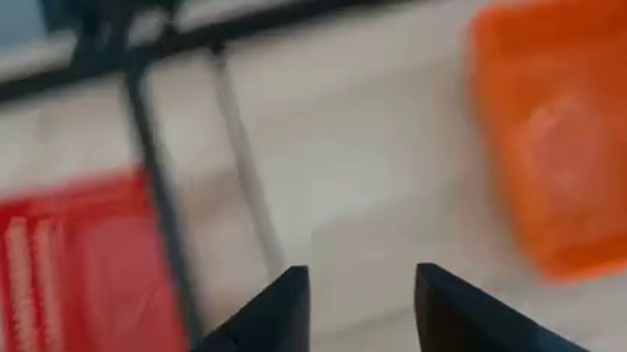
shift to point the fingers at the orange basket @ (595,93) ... Right: 0.171 m; up: 0.014 m
